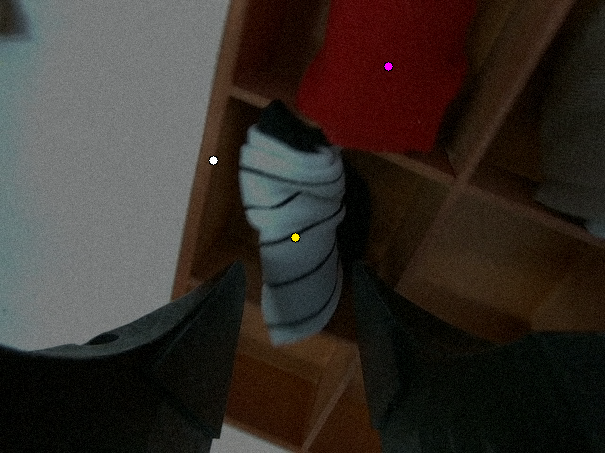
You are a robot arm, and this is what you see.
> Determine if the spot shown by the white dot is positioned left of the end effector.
yes
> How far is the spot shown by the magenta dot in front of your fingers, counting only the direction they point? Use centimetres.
1.8 cm
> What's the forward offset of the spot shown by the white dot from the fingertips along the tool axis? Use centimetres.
2.3 cm
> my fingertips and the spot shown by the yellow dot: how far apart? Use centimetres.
1.7 cm
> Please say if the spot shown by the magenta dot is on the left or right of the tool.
right
